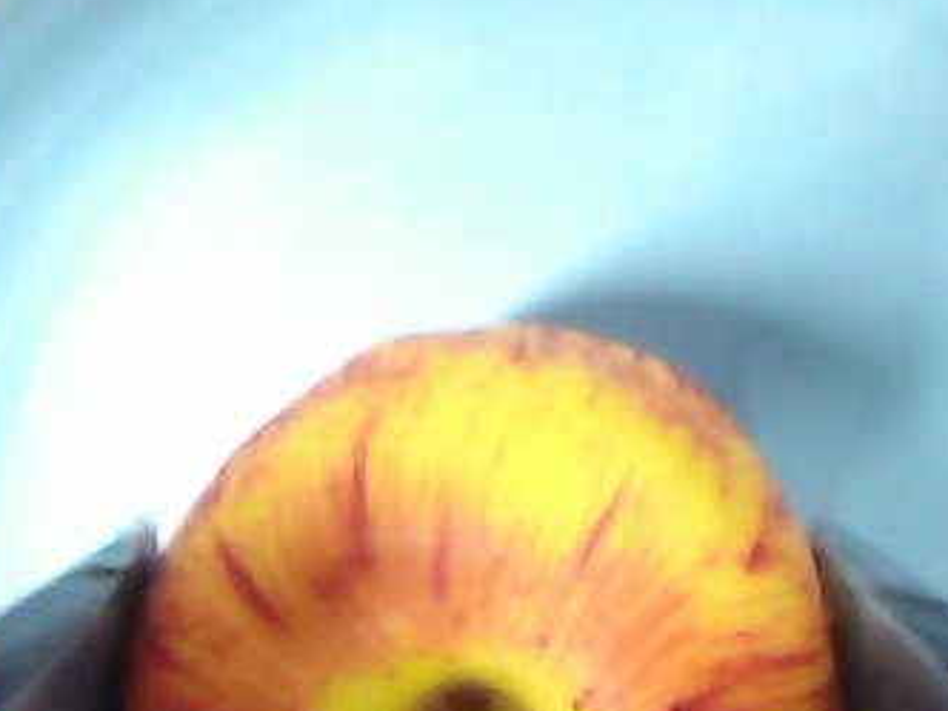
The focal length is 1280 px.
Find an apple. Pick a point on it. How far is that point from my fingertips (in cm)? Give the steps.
Where the fingertips would meet: at (495, 625), depth ≈ 12.3 cm
Apple: at (483, 626), depth ≈ 9.5 cm
Forward = object depth - fingertip depth = 9.5 - 12.3 = -2.8 cm
Right of the fingertips ≈ -0.1 cm
Down from the fingertips ≈ -0.7 cm
Distance = √(forward² + right² + down²) = √((-2.8)² + (-0.1)² + (-0.7)²) = 2.9 cm
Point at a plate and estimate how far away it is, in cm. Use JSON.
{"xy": [712, 64], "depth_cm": 16.2}
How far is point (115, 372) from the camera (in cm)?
17.4
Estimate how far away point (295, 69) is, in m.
0.168
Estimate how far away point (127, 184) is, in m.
0.171
